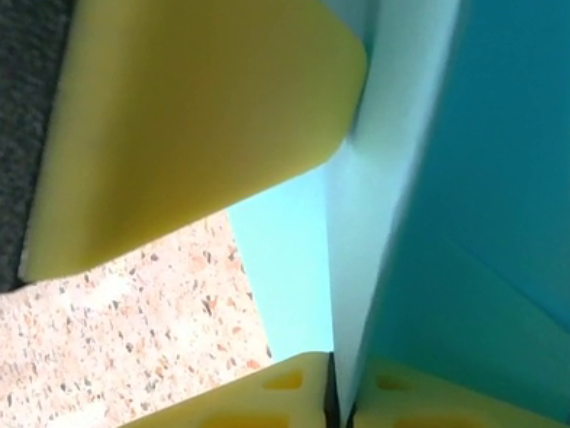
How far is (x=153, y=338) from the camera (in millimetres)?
154

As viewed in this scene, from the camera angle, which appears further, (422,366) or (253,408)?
(422,366)

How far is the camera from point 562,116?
0.075 m

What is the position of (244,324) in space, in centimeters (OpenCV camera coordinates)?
(-0.9, 2.4, 12.8)

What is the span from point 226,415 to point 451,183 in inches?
1.84

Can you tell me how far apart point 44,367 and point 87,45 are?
0.189 meters

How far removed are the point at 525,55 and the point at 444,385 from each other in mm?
47

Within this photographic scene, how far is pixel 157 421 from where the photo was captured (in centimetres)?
7.1

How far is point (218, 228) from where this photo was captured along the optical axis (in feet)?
0.428

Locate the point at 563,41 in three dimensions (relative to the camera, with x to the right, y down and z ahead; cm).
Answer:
(3.8, -2.4, 7.3)

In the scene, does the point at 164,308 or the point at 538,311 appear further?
the point at 164,308

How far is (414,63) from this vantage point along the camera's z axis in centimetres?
6.9

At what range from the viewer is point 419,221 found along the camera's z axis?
3.63 inches

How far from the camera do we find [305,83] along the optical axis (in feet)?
0.198

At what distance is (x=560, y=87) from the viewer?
2.93 inches

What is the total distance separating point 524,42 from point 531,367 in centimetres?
4.7

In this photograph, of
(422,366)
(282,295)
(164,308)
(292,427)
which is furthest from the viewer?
(164,308)

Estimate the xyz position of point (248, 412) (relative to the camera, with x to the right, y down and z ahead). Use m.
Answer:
(-0.004, 0.024, 0.073)

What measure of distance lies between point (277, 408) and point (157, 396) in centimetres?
9.3

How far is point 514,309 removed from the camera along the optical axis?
0.083m

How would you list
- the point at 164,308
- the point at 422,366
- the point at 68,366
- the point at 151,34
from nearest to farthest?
the point at 151,34 → the point at 422,366 → the point at 164,308 → the point at 68,366

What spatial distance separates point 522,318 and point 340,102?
43 millimetres

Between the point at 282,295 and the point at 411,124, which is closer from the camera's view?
the point at 411,124
